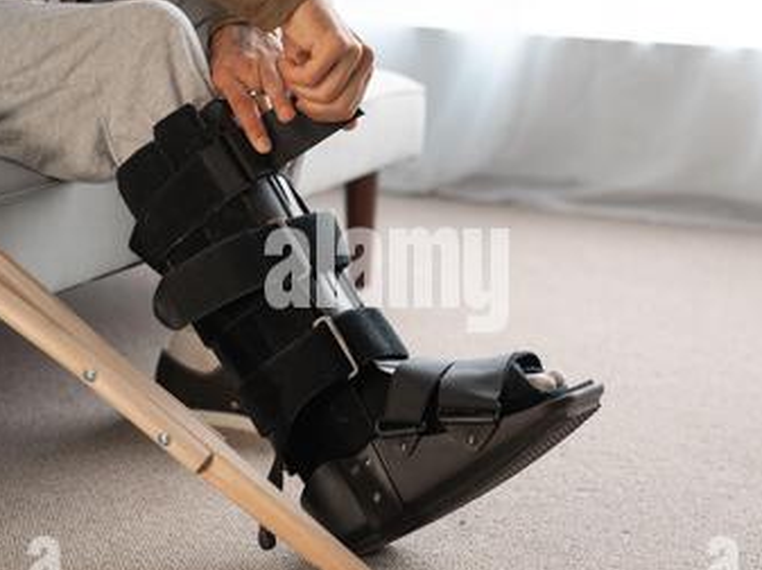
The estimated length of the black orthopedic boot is 0.4 m.
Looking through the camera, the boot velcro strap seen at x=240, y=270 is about 2.1 m away.
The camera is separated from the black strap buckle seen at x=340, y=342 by 2.1 m.
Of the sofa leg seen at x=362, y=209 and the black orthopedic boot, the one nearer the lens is the black orthopedic boot.
